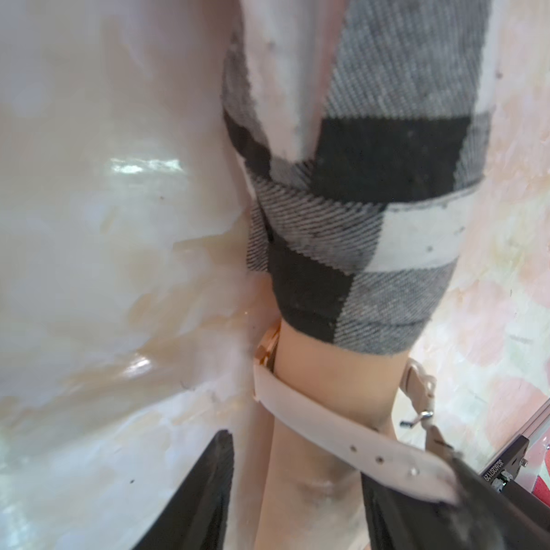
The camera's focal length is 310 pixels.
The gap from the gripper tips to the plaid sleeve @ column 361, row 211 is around 7.3 centimetres.
